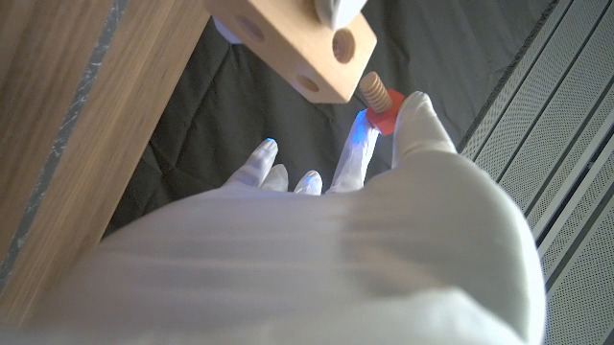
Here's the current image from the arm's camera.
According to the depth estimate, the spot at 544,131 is 45.1 inches from the camera.
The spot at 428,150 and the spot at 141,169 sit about 21.7 inches from each other.
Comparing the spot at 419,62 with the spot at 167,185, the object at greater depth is the spot at 419,62.
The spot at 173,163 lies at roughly 18.6 inches from the camera.
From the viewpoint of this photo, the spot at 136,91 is 11.6 inches away.
